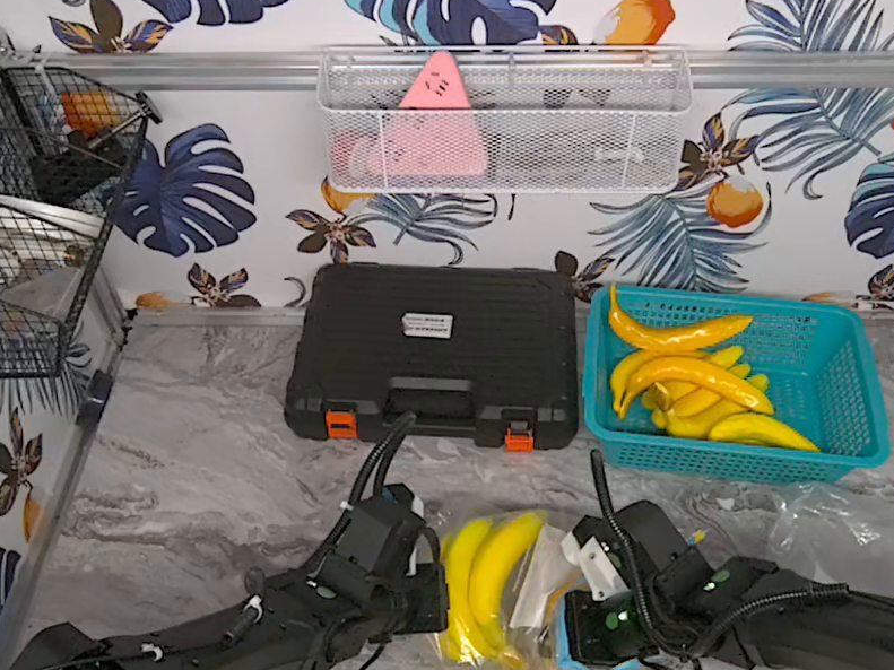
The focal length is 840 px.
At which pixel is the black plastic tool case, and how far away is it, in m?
(426, 355), 1.103 m
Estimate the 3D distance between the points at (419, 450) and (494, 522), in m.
0.18
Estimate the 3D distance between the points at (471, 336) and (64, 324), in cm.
51.4
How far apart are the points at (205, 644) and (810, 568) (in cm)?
62.9
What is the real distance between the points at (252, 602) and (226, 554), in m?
0.43
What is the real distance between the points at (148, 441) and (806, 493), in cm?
81.7
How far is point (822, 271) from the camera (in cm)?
124.0
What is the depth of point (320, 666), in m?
0.66
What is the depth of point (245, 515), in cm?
102.9
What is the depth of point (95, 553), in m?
1.00
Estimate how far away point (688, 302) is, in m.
1.12
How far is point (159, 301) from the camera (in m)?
1.28
